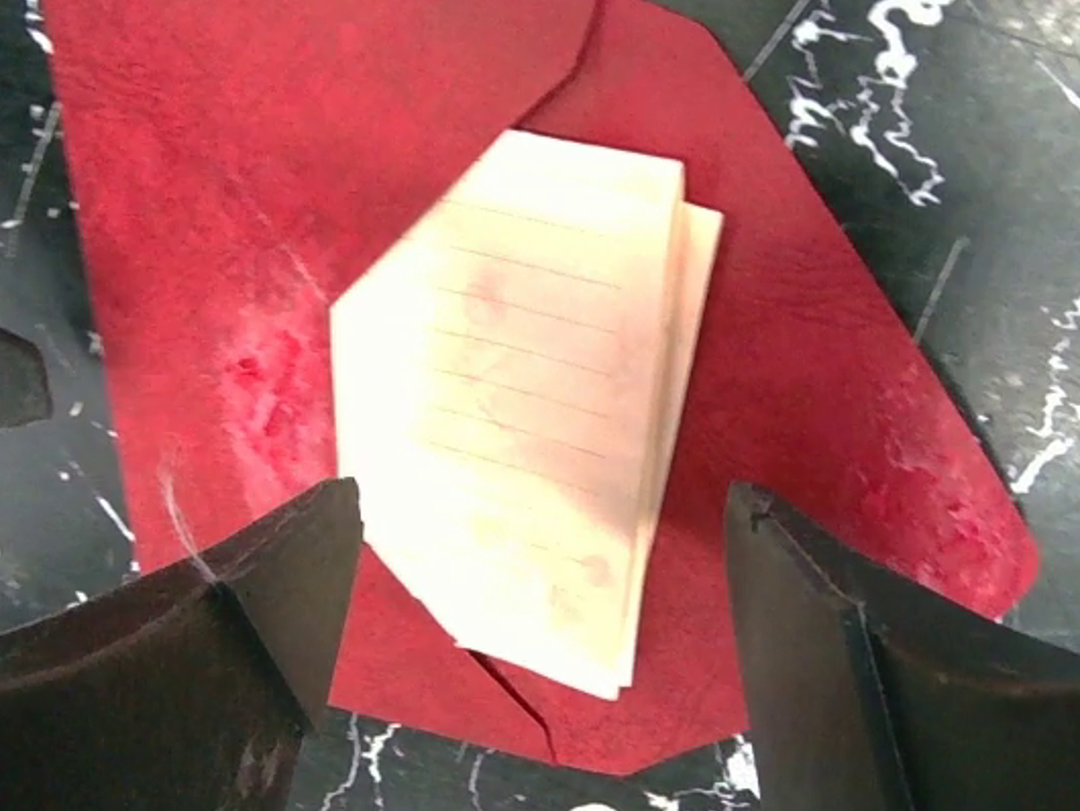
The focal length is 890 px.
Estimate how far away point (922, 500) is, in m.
0.15
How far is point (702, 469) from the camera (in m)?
0.16
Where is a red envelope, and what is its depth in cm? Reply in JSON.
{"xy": [206, 143], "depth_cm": 16.6}
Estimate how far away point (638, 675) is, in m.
0.19
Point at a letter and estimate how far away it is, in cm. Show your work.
Pixel: (522, 410)
Opposite edges: (334, 369), (676, 436)
Span in the image = √((676 - 334)² + (436 - 369)²) = 349 px
Physical span ≈ 6.8 cm
Distance from the camera = focal length × physical span / span in the image = 890 × 6.8 / 349 = 17.3 cm
